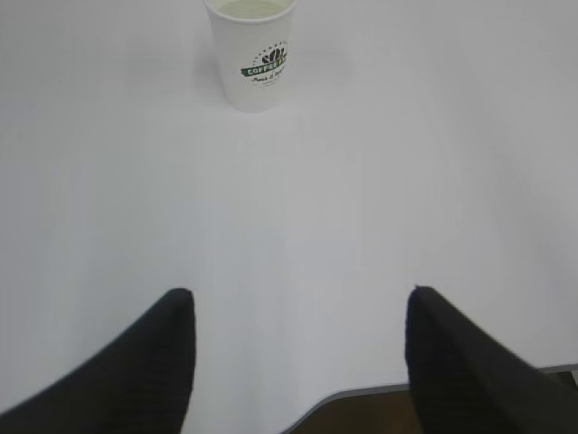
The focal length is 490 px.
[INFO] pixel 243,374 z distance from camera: 34 centimetres
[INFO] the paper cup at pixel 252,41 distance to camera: 42 centimetres
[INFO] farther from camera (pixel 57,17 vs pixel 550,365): Pixel 57,17
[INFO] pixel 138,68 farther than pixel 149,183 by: 9 centimetres
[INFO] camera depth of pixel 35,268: 38 centimetres
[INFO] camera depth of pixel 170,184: 43 centimetres
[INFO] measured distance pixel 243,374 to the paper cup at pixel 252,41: 27 centimetres
